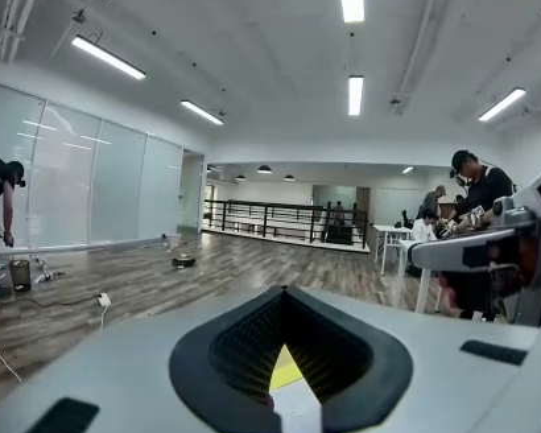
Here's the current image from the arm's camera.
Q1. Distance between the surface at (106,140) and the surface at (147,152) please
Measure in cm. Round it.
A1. Approx. 97 cm

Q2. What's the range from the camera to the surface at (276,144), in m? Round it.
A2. Approx. 5.05 m

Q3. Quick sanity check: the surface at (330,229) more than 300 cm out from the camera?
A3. Yes

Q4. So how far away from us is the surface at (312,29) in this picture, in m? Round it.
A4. Approx. 2.18 m

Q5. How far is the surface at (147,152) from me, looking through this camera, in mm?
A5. Approx. 3909 mm

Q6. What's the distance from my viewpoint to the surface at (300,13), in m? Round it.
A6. Approx. 1.92 m

